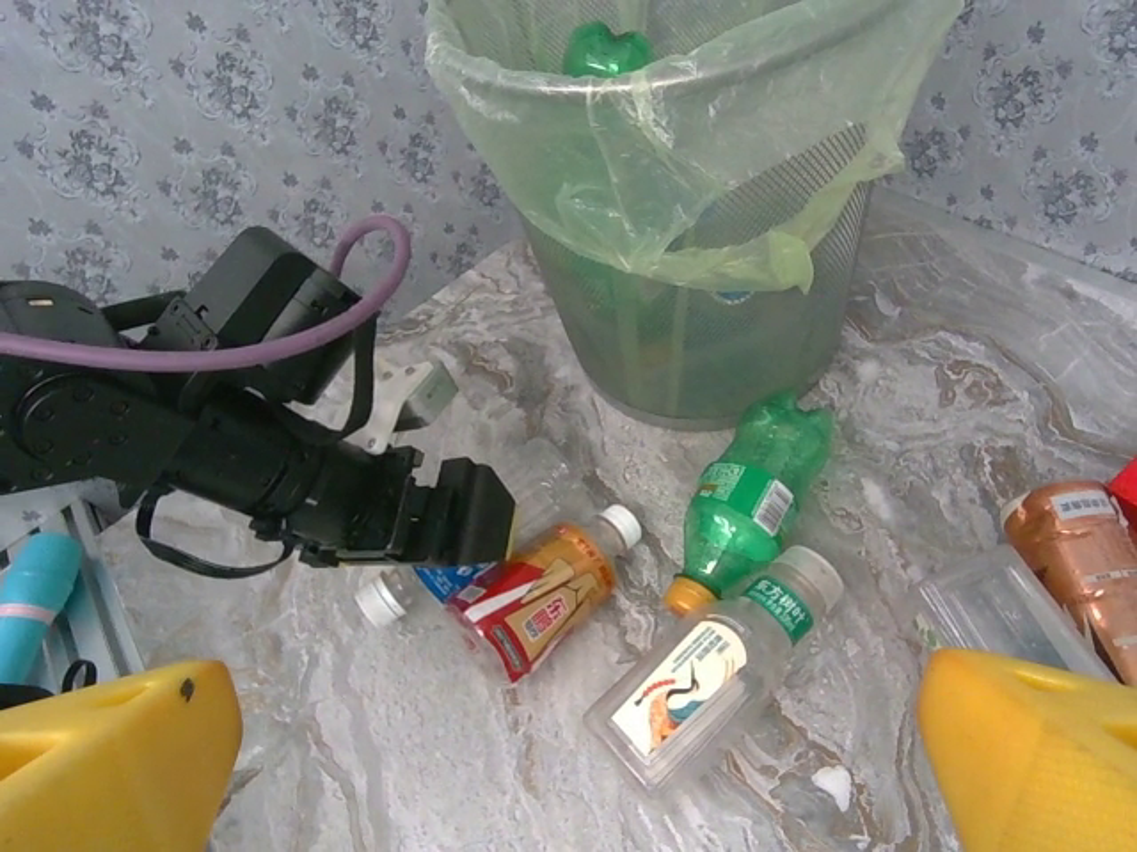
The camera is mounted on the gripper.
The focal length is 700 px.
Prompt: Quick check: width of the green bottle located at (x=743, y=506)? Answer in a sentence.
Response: To grasp the green bottle located at (x=743, y=506), the gripper must open about 0.058 m.

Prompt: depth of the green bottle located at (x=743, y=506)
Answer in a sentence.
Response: Judging by eye, the green bottle located at (x=743, y=506) is 0.407 m from the camera.

